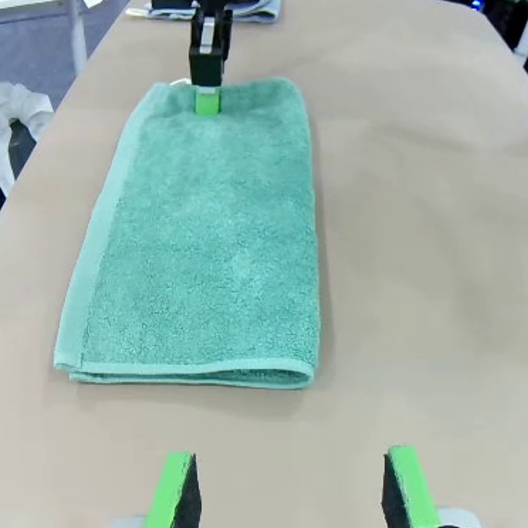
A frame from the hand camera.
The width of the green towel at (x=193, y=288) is 18 centimeters.
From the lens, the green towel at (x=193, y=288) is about 36 centimeters away.
